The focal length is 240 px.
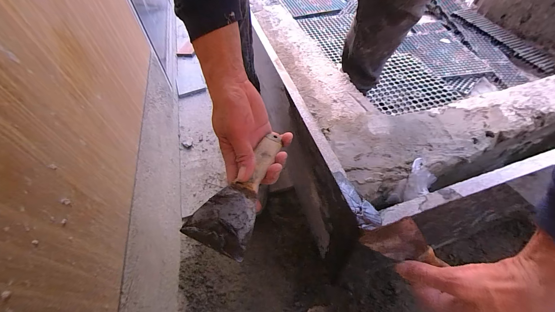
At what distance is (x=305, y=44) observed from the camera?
610 mm

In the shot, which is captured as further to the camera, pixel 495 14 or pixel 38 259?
pixel 495 14

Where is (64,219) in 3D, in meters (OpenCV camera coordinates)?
(-0.244, 0.073, 0.272)

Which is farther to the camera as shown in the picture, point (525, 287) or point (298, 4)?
point (298, 4)

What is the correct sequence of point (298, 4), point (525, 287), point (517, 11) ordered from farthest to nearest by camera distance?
point (298, 4), point (517, 11), point (525, 287)

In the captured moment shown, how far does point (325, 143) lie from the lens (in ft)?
1.18

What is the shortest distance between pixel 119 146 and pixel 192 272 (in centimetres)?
34.0

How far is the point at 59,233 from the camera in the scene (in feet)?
0.85

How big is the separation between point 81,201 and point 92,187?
0.03 metres

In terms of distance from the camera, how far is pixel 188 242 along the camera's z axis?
637 millimetres

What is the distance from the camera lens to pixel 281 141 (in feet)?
1.14

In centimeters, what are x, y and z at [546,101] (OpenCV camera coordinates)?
(47.9, -9.8, 42.2)

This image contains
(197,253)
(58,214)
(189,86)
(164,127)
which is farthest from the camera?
(189,86)

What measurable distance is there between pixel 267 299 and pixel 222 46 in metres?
0.54

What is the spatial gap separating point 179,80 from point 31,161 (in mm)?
955

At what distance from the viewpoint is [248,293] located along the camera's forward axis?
55.4 centimetres

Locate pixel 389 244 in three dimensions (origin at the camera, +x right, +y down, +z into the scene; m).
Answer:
(0.134, 0.105, 0.282)

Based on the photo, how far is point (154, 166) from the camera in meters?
0.59

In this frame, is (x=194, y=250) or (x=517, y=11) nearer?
(x=194, y=250)

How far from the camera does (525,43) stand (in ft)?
5.00

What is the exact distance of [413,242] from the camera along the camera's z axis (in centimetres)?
28.3

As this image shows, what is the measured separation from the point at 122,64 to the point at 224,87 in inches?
15.92

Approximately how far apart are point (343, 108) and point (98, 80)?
446 millimetres
